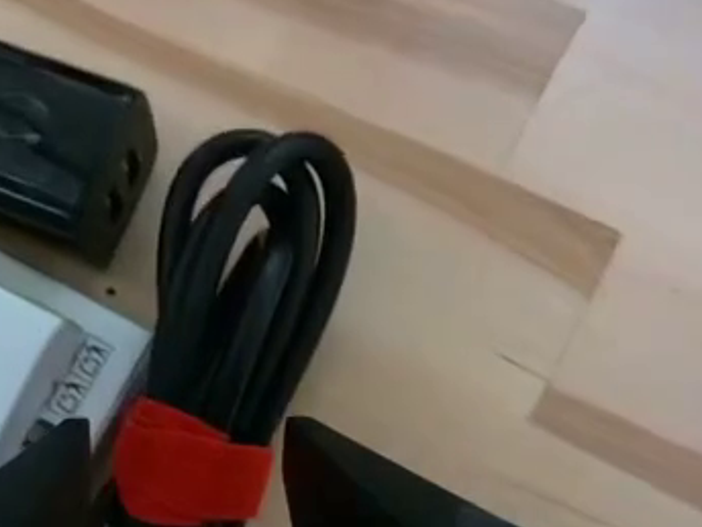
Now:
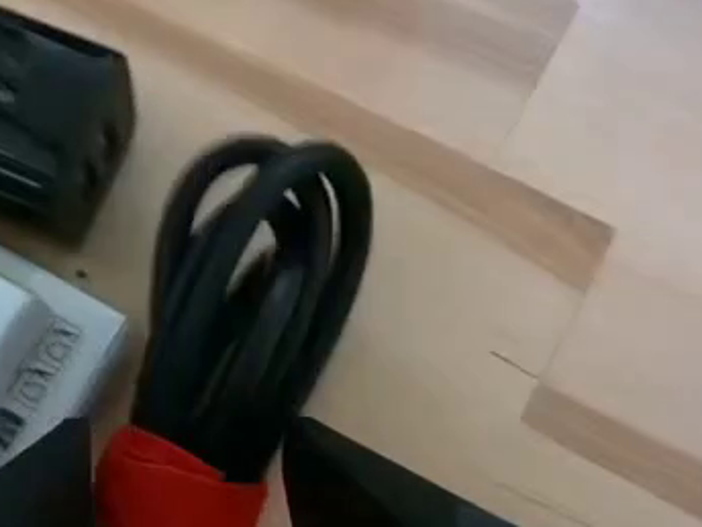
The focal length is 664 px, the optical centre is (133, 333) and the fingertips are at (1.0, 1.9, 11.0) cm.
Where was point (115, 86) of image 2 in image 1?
[135, 119]
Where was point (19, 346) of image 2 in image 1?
[55, 364]
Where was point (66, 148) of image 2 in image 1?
[91, 177]
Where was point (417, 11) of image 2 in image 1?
[420, 24]
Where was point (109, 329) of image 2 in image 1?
[136, 345]
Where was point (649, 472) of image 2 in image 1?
[657, 469]
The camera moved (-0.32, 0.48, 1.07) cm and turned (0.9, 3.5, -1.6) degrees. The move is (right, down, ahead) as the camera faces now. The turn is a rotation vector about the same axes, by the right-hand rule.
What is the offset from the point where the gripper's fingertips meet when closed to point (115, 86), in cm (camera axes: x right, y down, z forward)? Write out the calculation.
Match in image 1: (135, 119)
Lens distortion: small
Corrected for the turn = (135, 119) rotated by (-0.9, -3.5, 1.6) degrees = (100, 130)
Disparity in y = 130 - 86 = 44 px
Pixels from centre = 130 - 333 = -203 px
Depth = (focal length * move down - pixels from centre * move ahead) / disparity = (664 * 0.48 - (-203) * 1.07) / 44 = (318.72 - (-217.21)) / 44 = 535.93 / 44 = 12.2 cm
Right of the camera = (x - centre x) * depth / focal length = (115 - 133) * 12.2 / 664 = -0.3 cm
Down from the camera = (y - centre y) * depth / focal length = (86 - 333) * 12.2 / 664 = -4.5 cm
Offset = (right, down, depth) - fingertips = (-0.3, -4.5, 12.2) - (1.0, 1.9, 11.0) = (-1.3, -6.4, 1.2) cm
If I closed now, would that point be between the fingertips? no
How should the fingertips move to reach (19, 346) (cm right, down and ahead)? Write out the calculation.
Match in image 1: (55, 364)
Lens distortion: small
Corrected for the turn = (55, 364) rotated by (-0.9, -3.5, 1.6) degrees = (12, 372)
Disparity in y = 372 - 346 = 26 px
Pixels from centre = 372 - 333 = 39 px
Depth = (focal length * move down - pixels from centre * move ahead) / disparity = (664 * 0.48 - 39 * 1.07) / 26 = (318.72 - 41.73) / 26 = 276.99 / 26 = 10.7 cm
Right of the camera = (x - centre x) * depth / focal length = (19 - 133) * 10.7 / 664 = -1.8 cm
Down from the camera = (y - centre y) * depth / focal length = (346 - 333) * 10.7 / 664 = 0.2 cm
Offset = (right, down, depth) - fingertips = (-1.8, 0.2, 10.7) - (1.0, 1.9, 11.0) = (-2.8, -1.7, -0.3) cm
If I closed now, would that point be between the fingertips? maybe
